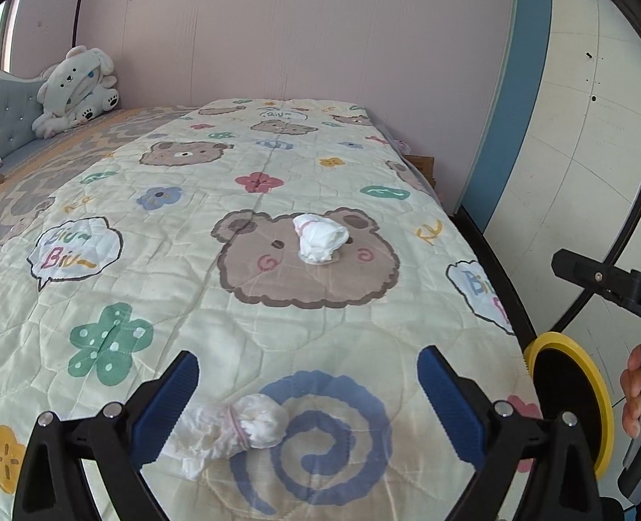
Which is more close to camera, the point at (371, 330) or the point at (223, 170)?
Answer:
Closer: the point at (371, 330)
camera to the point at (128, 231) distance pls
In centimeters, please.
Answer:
30.5 centimetres or so.
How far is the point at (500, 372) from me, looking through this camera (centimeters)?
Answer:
About 22.6 centimetres from the camera.
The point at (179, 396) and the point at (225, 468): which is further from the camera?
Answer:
Farther: the point at (225, 468)
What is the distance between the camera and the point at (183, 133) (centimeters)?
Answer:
It's roughly 73.6 centimetres from the lens.
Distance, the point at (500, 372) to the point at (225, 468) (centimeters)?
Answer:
roughly 27.0 centimetres
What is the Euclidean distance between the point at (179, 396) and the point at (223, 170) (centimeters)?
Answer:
It's about 49.6 centimetres.
